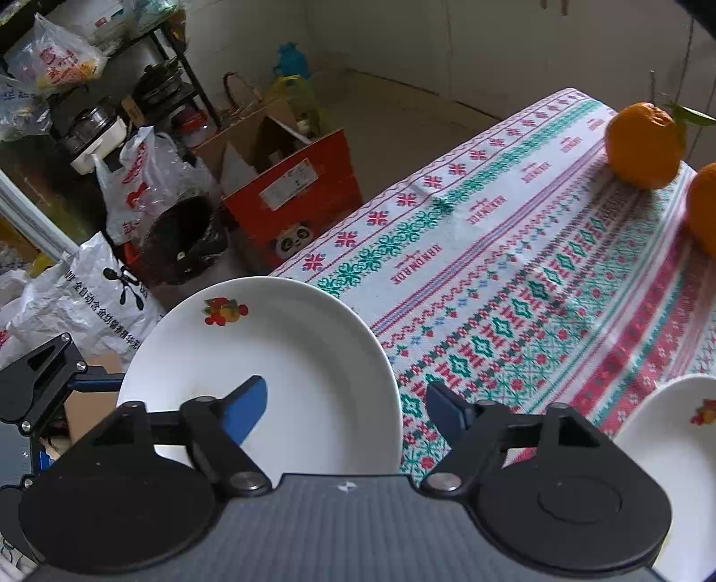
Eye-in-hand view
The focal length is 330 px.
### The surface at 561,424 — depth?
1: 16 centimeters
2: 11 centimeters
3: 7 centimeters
3

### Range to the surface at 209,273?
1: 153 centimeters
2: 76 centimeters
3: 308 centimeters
2

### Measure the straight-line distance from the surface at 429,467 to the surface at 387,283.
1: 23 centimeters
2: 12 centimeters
2

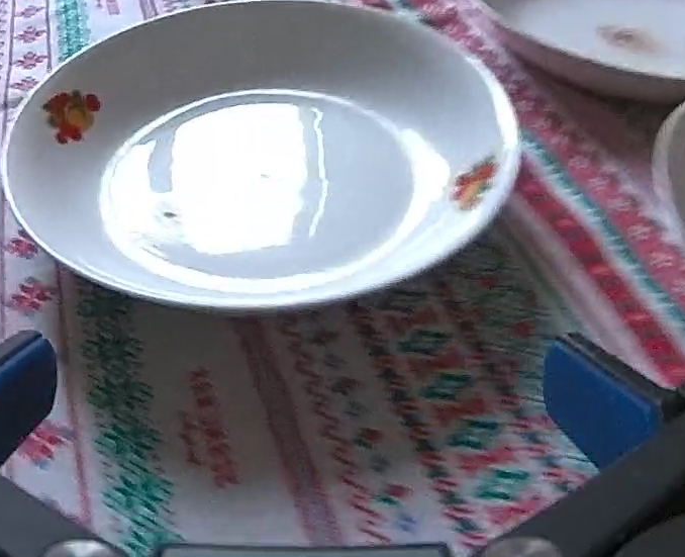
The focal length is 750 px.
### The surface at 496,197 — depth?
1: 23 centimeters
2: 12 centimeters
1

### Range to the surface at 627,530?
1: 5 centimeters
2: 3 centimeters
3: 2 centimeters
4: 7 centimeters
4

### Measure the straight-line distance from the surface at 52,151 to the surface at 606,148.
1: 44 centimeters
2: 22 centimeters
2

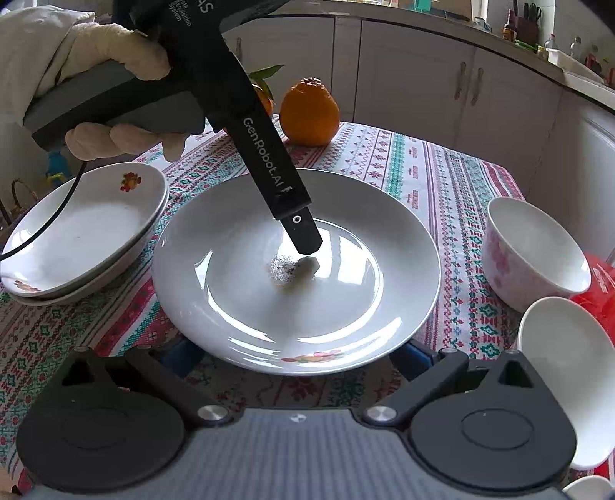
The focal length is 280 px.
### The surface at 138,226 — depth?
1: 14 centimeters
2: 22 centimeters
2

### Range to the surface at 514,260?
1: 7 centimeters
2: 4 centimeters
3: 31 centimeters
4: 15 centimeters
4

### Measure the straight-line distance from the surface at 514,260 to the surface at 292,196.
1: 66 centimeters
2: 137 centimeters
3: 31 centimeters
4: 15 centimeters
4

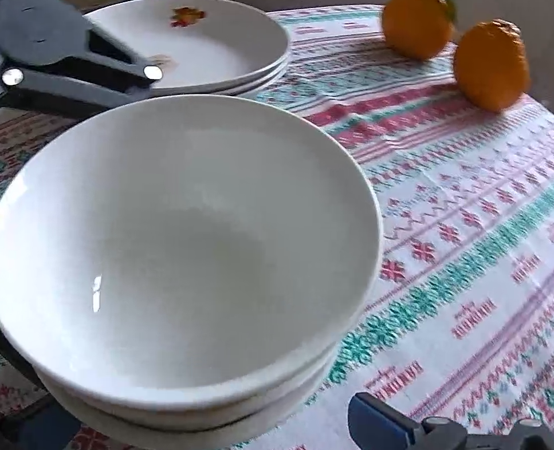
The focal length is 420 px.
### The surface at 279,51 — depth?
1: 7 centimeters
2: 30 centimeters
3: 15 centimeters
2

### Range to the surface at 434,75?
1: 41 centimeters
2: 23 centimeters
1

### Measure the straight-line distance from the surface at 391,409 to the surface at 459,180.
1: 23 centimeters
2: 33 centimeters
1

